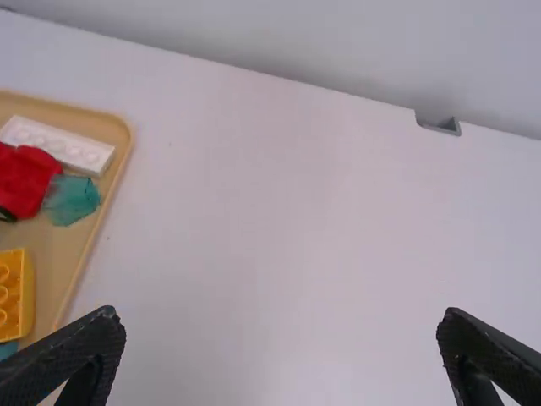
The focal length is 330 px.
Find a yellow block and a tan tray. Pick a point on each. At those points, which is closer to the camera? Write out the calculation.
Yellow block: pixel (15, 294), depth ≈ 22.9 cm
Tan tray: pixel (72, 255), depth ≈ 26.9 cm
Depths: 22.9 < 26.9
Answer: yellow block
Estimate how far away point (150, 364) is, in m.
0.25
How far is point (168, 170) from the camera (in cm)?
32.7
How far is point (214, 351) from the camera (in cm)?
25.9
